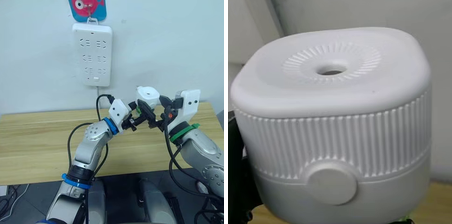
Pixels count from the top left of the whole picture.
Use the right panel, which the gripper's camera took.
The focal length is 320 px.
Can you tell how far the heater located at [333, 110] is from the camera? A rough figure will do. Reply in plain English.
Seen from the camera, the heater located at [333, 110] lies at a depth of 7 centimetres.
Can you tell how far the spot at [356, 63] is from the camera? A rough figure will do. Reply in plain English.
Seen from the camera, the spot at [356, 63] lies at a depth of 8 centimetres.
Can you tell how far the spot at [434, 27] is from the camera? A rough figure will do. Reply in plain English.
Seen from the camera, the spot at [434, 27] lies at a depth of 22 centimetres.
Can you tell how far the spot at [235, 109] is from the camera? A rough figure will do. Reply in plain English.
Seen from the camera, the spot at [235, 109] lies at a depth of 8 centimetres.
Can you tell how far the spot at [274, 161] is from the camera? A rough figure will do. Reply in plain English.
Seen from the camera, the spot at [274, 161] lies at a depth of 8 centimetres.
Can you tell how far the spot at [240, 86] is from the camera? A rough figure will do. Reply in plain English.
Seen from the camera, the spot at [240, 86] lies at a depth of 8 centimetres.
